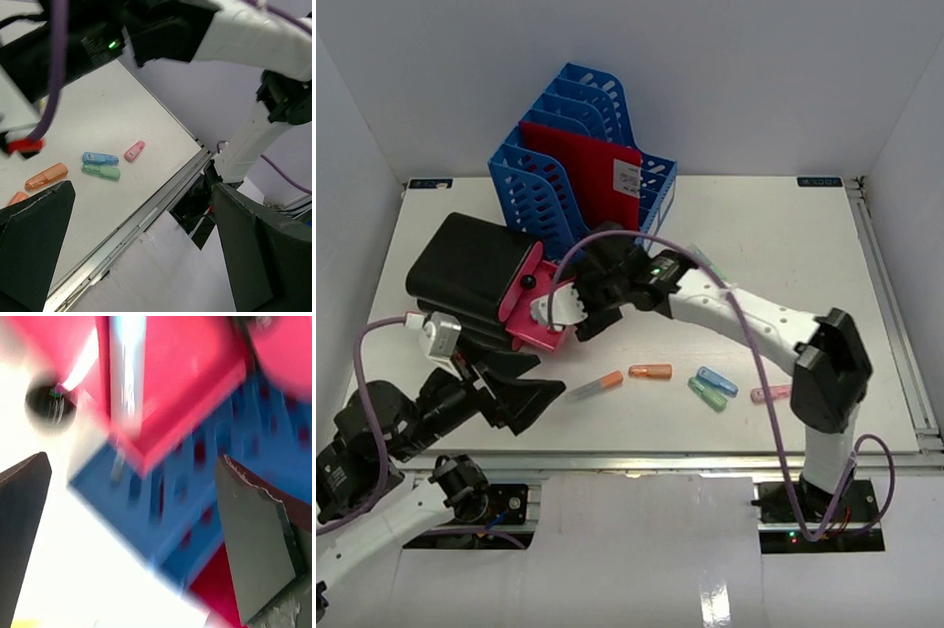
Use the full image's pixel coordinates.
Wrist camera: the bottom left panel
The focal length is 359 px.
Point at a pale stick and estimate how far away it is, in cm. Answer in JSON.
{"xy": [127, 326], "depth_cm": 22.3}
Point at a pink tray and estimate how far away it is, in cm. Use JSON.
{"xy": [164, 317], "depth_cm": 25.8}
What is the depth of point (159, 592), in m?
0.491
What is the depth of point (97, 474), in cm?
32.8
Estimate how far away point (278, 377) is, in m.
0.243
